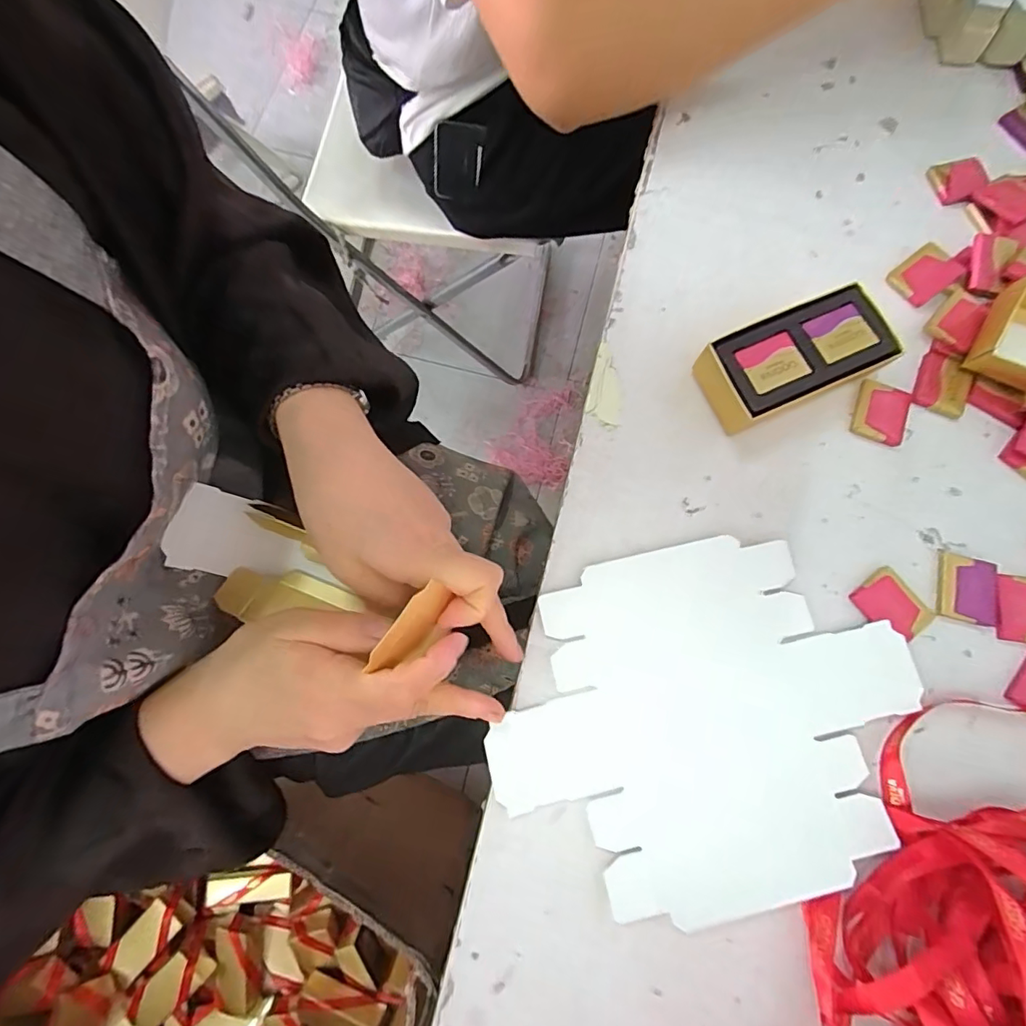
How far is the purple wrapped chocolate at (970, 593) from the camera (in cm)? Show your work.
Opposite edges: (966, 556), (966, 623)
Actual size ≈ 4.0 cm
Size in pixels = 623 - 556 = 67 px
Focal length ≈ 520 px
Depth = focal length * actual size / size in pixels = 520 * 4.0 / 67 = 31.0 cm
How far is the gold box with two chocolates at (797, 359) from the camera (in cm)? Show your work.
Opposite edges: (703, 395), (882, 314)
Actual size ≈ 12.6 cm
Size in pixels = sqrt((882 - 703)^2 + (395 - 314)^2) = 196 px
Depth = focal length * actual size / size in pixels = 520 * 12.6 / 196 = 33.4 cm
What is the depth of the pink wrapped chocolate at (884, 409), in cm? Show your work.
Opposite edges: (889, 386), (872, 441)
Actual size ≈ 3.8 cm
Size in pixels = sqrt((889 - 872)^2 + (441 - 386)^2) = 58 px
Depth = focal length * actual size / size in pixels = 520 * 3.8 / 58 = 34.1 cm
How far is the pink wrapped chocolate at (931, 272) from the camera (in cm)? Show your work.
Opposite edges: (904, 299), (963, 260)
Actual size ≈ 5.0 cm
Size in pixels = sqrt((963 - 904)^2 + (299 - 260)^2) = 71 px
Depth = focal length * actual size / size in pixels = 520 * 5.0 / 71 = 36.6 cm
